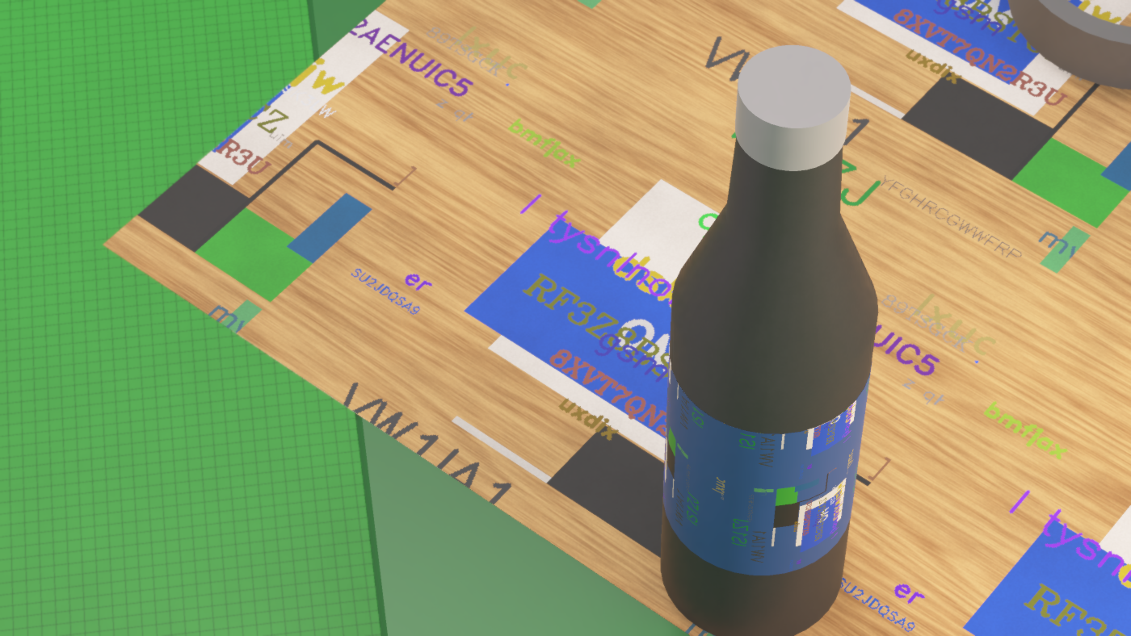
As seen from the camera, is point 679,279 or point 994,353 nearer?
point 679,279

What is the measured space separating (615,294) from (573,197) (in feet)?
0.155

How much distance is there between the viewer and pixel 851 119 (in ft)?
3.490

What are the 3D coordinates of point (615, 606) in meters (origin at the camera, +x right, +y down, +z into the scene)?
(0.016, 0.094, 0.933)

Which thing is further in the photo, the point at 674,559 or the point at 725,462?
the point at 674,559

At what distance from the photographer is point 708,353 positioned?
819mm

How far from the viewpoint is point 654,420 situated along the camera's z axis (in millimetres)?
979

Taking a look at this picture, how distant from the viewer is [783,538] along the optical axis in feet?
2.878

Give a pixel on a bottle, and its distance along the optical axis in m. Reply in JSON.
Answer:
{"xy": [769, 367], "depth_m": 0.812}

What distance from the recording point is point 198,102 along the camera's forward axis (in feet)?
6.173

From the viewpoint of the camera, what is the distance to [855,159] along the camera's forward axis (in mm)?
1052

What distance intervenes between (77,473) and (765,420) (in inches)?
36.98

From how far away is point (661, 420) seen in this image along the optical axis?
3.211ft

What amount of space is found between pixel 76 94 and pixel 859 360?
1.148m

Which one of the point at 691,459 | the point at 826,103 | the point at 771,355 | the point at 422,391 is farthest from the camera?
the point at 422,391

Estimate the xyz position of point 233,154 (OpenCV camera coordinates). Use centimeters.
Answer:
(-12.2, -6.0, 105.4)

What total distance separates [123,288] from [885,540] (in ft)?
3.032

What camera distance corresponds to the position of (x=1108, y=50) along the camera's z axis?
3.476 ft
